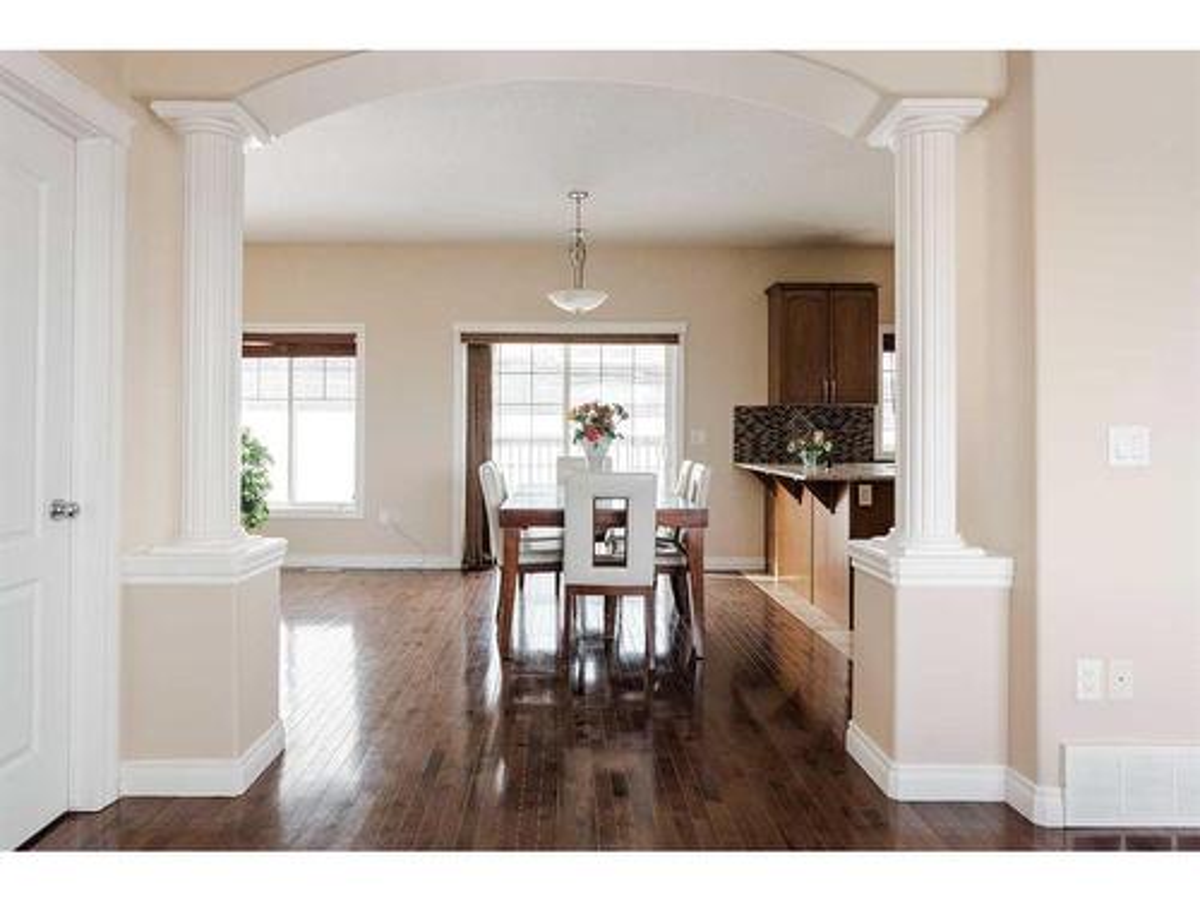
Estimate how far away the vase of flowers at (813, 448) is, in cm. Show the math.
Edge pixels: (787, 448), (833, 448)
True size ≈ 32.3 cm
Size in pixels = 833 - 787 = 46 px
Focal length ≈ 880 px
Distance from the camera = focal length × true size / size in pixels = 880 × 32.3 / 46 = 617.9 cm
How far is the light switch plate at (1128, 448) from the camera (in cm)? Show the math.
Edge pixels: (1107, 446), (1150, 446)
True size ≈ 12.3 cm
Size in pixels = 1150 - 1107 = 43 px
Distance from the camera = focal length × true size / size in pixels = 880 × 12.3 / 43 = 251.7 cm
